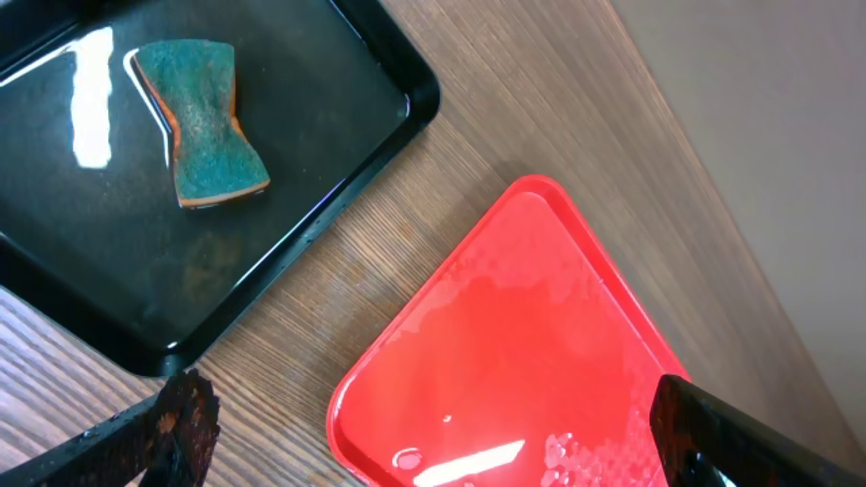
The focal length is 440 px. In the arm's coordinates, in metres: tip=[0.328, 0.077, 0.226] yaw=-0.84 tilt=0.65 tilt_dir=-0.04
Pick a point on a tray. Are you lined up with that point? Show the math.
Tray: at (142, 271)
Spot straight below the gripper: (274, 288)
Error right in the picture ≈ -0.078 m
Error up in the picture ≈ 0.013 m
Picture right, in the arm's axes = (cos(yaw), sin(yaw)) = (cos(-0.84), sin(-0.84)) = (0.667, -0.745)
Picture up, in the arm's axes = (-sin(yaw), cos(yaw)) = (0.745, 0.667)
Move = error right · picture right + error up · picture up = -0.078 · (0.667, -0.745) + 0.013 · (0.745, 0.667) = (-0.042, 0.067) m
Goal = tip + move = (0.328, 0.077) + (-0.042, 0.067) = (0.286, 0.144) m
Distance to move = √((-0.042)² + 0.067²) = 0.079 m
Lined up (within 0.02 m)? 0.079 ≥ 0.02, so no
